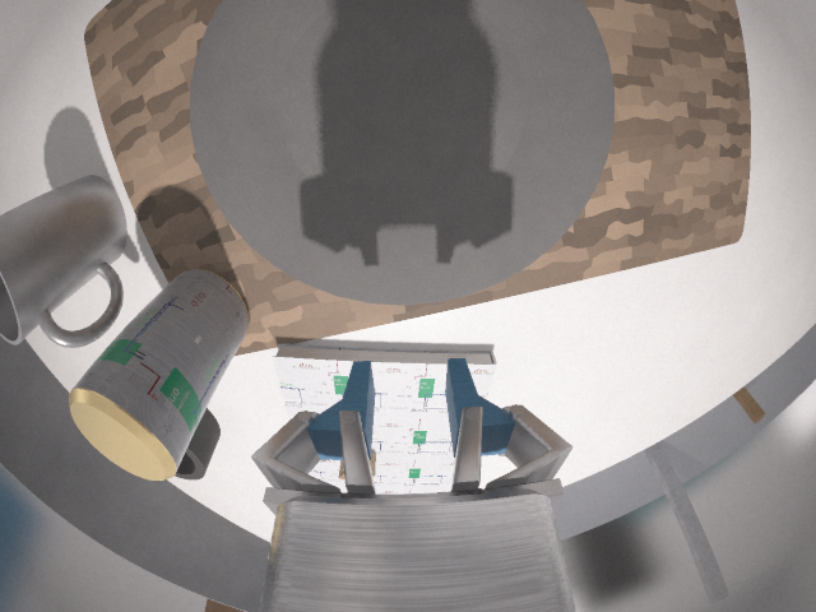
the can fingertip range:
11.4 cm
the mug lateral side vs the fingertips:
left
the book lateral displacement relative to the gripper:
left 0.6 cm
